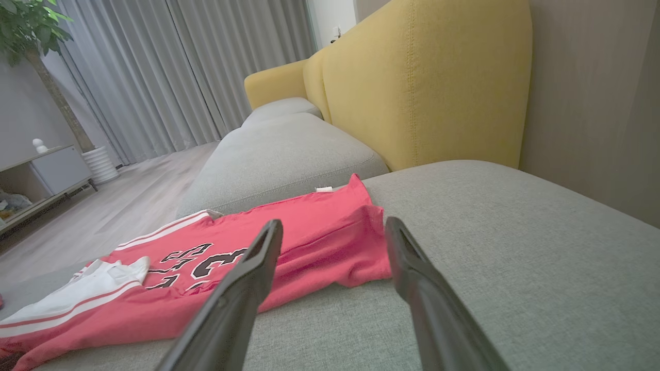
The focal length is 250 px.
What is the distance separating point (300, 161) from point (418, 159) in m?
0.292

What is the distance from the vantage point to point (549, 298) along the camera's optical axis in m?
0.182

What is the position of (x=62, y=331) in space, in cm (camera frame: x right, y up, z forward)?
(-25.8, -12.1, 22.9)

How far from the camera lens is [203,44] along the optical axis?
9.744 feet

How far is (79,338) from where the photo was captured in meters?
0.208

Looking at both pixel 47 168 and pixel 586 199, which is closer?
pixel 586 199

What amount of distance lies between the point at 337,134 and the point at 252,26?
3.027m

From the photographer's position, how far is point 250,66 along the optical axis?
3.158 m

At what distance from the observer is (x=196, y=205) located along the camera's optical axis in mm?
595

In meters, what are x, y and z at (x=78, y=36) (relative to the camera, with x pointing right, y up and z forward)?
(-2.851, 1.922, 2.687)

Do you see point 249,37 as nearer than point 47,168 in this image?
No

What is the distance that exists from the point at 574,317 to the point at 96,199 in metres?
3.033

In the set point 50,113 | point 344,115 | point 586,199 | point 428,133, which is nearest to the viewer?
point 586,199

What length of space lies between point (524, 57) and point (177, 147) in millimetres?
3828

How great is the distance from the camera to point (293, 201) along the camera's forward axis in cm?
41.0

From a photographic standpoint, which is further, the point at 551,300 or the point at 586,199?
the point at 586,199

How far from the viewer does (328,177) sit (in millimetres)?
617

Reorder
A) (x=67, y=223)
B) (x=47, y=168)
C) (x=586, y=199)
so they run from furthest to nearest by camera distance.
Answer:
1. (x=47, y=168)
2. (x=67, y=223)
3. (x=586, y=199)

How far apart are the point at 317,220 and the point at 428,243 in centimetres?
13.6

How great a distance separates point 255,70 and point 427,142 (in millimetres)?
3267

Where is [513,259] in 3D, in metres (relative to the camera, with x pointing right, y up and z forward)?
(0.160, -0.047, 0.218)

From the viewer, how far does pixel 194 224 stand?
1.320 feet

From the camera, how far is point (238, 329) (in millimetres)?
67
